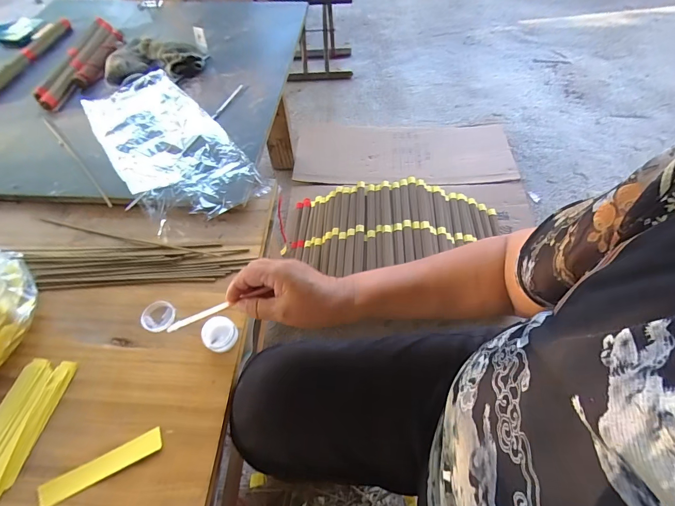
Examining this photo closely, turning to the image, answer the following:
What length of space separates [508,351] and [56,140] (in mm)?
761

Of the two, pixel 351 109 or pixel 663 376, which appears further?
pixel 351 109

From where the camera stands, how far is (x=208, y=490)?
12.72 inches

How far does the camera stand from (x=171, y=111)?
1.955 feet

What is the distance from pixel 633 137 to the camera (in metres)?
1.189

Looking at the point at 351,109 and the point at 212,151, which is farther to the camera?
the point at 351,109

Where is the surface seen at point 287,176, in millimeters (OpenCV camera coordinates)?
(-174, -265, 1178)

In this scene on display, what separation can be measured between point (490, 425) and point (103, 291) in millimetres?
468

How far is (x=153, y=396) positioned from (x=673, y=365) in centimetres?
42.1

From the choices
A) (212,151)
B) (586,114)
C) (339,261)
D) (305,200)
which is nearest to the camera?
(212,151)

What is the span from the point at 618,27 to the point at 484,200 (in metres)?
1.408

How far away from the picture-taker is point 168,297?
17.06 inches

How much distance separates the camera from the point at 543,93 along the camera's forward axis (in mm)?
1349

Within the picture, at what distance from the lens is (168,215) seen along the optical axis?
0.490 metres

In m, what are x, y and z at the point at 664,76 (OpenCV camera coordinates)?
(1.325, -0.713, 1.366)

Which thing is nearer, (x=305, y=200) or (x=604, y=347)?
(x=604, y=347)

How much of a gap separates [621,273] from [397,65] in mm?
1599

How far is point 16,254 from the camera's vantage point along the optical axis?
1.528ft

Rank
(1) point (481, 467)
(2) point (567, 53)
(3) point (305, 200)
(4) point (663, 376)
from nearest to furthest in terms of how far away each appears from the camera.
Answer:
1. (4) point (663, 376)
2. (1) point (481, 467)
3. (3) point (305, 200)
4. (2) point (567, 53)

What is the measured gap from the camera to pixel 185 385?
37.3 cm

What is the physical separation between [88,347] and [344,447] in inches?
12.56

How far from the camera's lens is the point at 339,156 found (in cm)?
115.9

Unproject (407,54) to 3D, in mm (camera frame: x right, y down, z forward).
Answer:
(332, -945, 1608)
